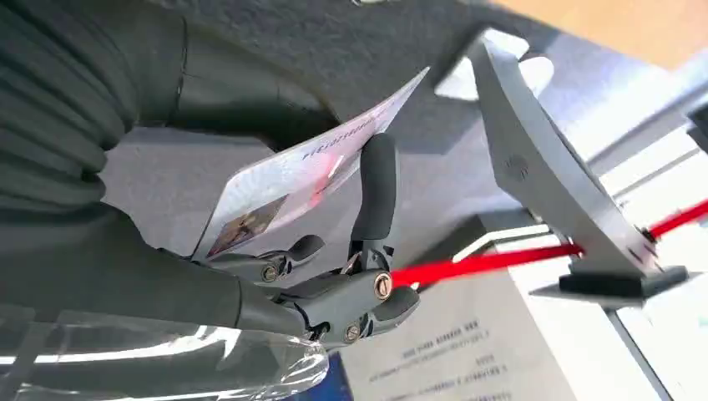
grey slanted stand visible? Yes or no?
Yes.
does pixel column 613, row 332 sit closer to the lens than pixel column 614, row 88 does
Yes or no?
No.
